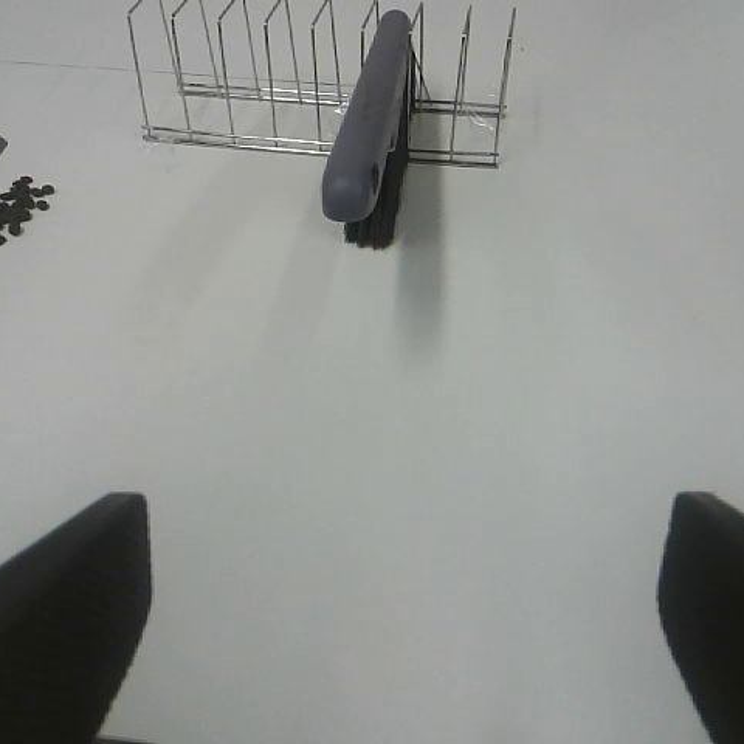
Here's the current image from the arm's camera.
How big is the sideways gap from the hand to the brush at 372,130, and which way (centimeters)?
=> left: 1.3 cm
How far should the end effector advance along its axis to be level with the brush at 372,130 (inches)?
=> 13.6 in
